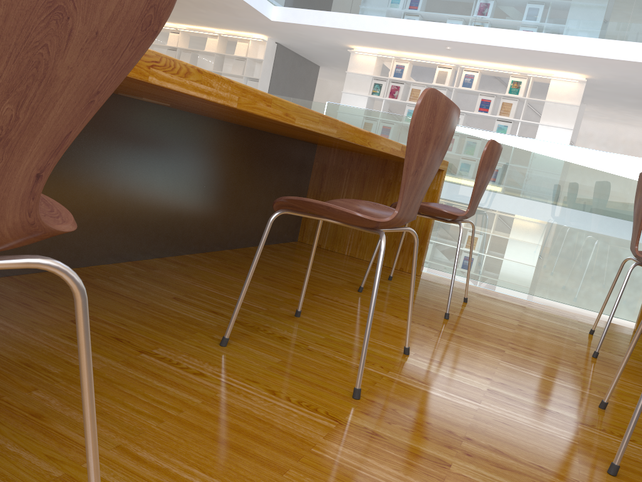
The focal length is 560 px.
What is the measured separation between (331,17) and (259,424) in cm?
796

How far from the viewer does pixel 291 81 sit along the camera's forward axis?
11051 millimetres

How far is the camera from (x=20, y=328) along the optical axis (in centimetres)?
122

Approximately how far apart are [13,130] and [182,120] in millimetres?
1682

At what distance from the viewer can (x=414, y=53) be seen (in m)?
8.66

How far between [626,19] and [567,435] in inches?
274

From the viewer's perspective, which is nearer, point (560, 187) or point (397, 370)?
point (397, 370)

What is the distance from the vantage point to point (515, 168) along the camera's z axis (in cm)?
282

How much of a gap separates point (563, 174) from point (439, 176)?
60 cm

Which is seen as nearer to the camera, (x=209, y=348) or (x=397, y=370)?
(x=209, y=348)

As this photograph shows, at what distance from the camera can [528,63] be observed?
775cm

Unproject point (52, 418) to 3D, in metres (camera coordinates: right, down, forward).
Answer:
(-0.44, 0.29, 0.91)

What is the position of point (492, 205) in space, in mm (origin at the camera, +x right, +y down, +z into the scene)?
(884, -183, 2867)

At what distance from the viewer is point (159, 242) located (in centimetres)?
209

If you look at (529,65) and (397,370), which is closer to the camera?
(397,370)

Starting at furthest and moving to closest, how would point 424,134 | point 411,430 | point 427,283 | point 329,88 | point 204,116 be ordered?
1. point 329,88
2. point 427,283
3. point 204,116
4. point 424,134
5. point 411,430

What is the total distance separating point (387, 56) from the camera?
891 centimetres

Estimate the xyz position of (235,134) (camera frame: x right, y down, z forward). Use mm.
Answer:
(-363, -450, 2356)

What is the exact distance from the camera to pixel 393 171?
2918 millimetres

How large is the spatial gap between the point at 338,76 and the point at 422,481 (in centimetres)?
1260

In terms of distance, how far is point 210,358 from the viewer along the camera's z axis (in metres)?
1.28

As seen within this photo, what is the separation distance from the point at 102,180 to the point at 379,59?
8.18 m

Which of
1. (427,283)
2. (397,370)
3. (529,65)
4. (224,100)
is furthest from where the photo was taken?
(529,65)
